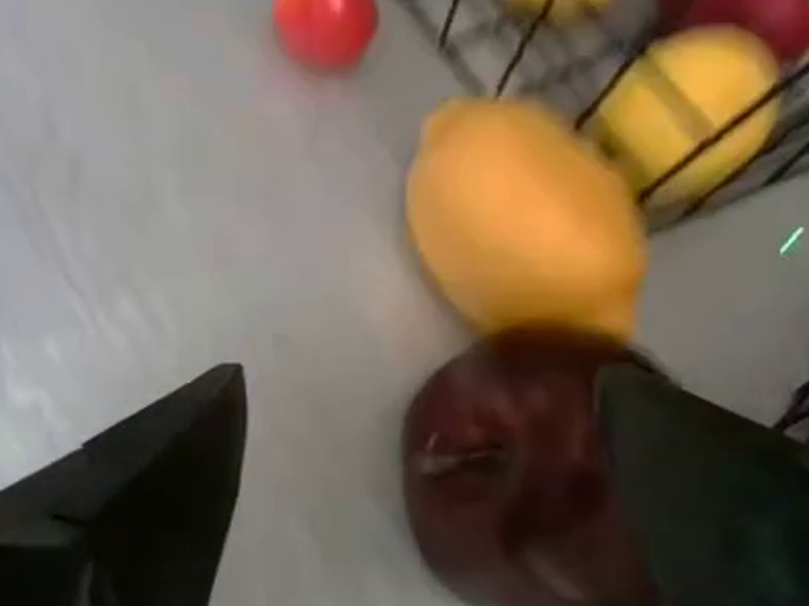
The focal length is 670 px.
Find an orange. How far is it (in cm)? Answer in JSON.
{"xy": [523, 215], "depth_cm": 17.2}
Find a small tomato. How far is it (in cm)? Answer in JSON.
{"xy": [322, 11], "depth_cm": 20.4}
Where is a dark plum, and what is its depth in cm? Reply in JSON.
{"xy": [531, 471], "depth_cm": 14.0}
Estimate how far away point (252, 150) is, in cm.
20.9
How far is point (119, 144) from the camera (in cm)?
19.5
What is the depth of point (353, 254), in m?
0.205
